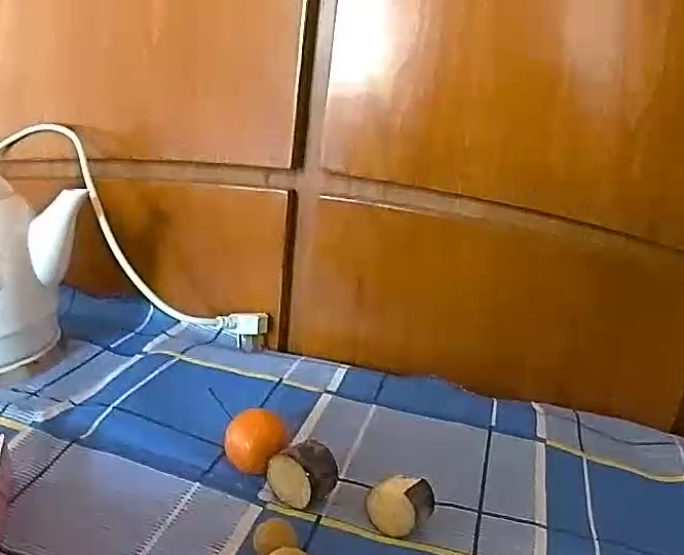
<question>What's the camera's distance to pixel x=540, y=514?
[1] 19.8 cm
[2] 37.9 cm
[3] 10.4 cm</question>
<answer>[2] 37.9 cm</answer>
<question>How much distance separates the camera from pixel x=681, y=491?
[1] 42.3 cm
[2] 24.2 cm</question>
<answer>[1] 42.3 cm</answer>
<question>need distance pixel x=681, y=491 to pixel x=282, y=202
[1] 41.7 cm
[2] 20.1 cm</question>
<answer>[1] 41.7 cm</answer>
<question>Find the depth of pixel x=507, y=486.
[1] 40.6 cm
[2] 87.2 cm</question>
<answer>[1] 40.6 cm</answer>
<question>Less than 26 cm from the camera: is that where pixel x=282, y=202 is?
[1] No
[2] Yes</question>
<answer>[1] No</answer>
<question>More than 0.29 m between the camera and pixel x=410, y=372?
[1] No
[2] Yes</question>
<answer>[2] Yes</answer>
